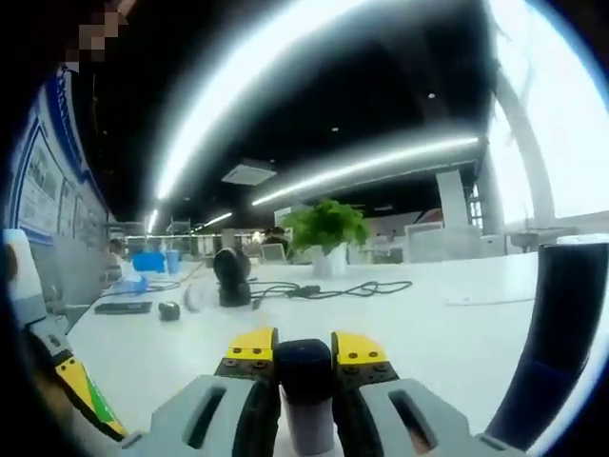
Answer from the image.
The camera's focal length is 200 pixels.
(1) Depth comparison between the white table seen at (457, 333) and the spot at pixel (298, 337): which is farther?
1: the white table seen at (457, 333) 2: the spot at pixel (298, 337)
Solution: 2
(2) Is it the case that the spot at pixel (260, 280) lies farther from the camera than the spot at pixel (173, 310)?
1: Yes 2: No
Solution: 1
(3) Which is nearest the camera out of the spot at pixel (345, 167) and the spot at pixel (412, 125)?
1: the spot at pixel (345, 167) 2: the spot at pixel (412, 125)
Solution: 2
